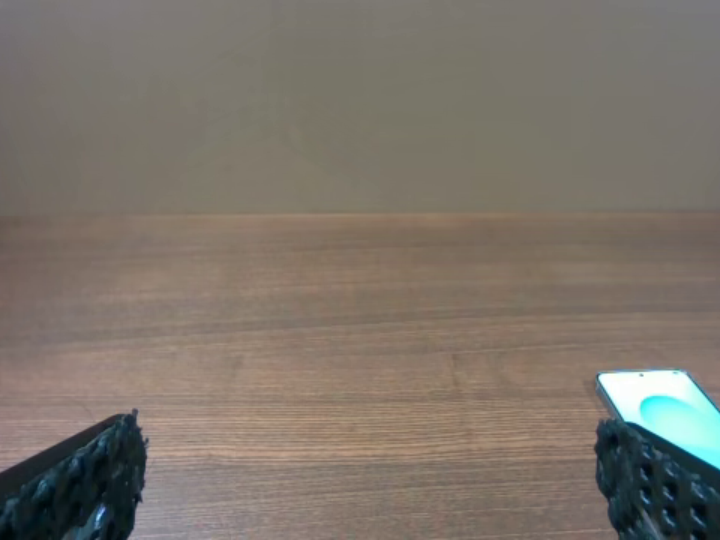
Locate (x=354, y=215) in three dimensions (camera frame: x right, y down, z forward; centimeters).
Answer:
(-0.6, -7.0, 62.9)

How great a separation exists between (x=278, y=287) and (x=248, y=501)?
0.768ft

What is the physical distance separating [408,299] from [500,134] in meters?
0.265

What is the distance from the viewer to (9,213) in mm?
639

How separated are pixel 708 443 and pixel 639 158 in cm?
42.3

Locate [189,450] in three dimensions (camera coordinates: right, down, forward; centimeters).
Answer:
(-10.7, 11.4, 31.0)

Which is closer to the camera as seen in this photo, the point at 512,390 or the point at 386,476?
the point at 386,476

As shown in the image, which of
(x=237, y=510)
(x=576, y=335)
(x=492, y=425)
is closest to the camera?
(x=237, y=510)

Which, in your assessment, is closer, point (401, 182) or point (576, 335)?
point (576, 335)

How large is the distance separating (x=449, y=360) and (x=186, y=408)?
0.196 meters

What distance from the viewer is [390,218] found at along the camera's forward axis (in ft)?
2.029

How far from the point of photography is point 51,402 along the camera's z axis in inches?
13.75

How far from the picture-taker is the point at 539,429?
12.48 inches

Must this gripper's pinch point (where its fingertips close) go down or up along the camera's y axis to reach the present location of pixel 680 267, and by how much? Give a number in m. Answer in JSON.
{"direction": "up", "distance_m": 0.036}

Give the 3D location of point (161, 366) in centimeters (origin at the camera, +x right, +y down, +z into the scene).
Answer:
(-15.3, 7.5, 38.2)

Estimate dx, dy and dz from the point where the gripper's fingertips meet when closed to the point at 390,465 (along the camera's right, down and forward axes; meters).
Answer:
(0.016, 0.086, 0.202)

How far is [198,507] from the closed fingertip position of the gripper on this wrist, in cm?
22.7

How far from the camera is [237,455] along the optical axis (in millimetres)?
306

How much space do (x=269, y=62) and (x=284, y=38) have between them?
31mm

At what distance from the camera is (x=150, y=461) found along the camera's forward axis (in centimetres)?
30.4

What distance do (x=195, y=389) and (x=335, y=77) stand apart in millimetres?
375

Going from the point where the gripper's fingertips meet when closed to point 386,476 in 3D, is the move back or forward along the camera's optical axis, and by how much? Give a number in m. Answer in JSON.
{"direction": "forward", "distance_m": 0.194}

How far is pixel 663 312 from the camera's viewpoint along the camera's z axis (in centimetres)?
43.1

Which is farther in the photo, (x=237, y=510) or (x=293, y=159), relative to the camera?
(x=293, y=159)

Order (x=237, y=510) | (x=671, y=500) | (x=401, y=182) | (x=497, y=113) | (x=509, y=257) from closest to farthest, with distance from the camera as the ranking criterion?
(x=671, y=500)
(x=237, y=510)
(x=509, y=257)
(x=497, y=113)
(x=401, y=182)

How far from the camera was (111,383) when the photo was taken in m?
0.366

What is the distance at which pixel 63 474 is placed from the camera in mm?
74
